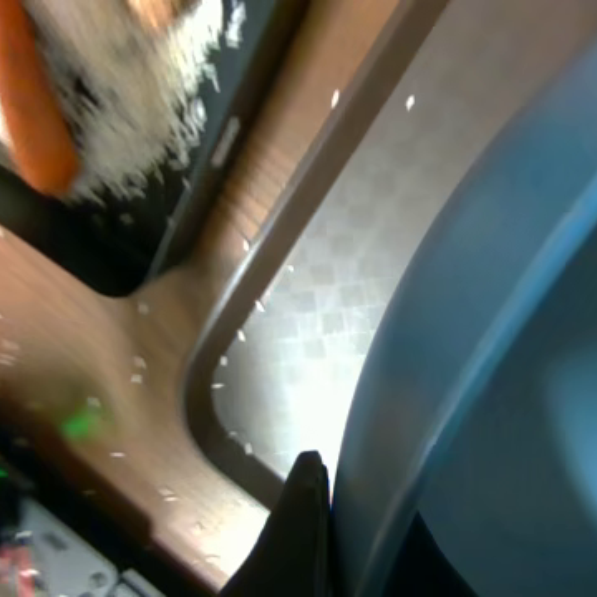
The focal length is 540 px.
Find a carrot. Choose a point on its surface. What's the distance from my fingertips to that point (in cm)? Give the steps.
Where the fingertips would meet: at (347, 493), depth ≈ 9.5 cm
Carrot: at (42, 141), depth ≈ 26.7 cm
Forward = object depth - fingertip depth = 26.7 - 9.5 = 17.2 cm
Right of the fingertips ≈ -15.3 cm
Down from the fingertips ≈ -11.2 cm
Distance = sqrt(forward^2 + right^2 + down^2) = sqrt(17.2^2 + (-15.3)^2 + (-11.2)^2) = 25.6 cm
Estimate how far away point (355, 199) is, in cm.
25.6
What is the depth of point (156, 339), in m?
0.303
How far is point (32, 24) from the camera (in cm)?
27.4
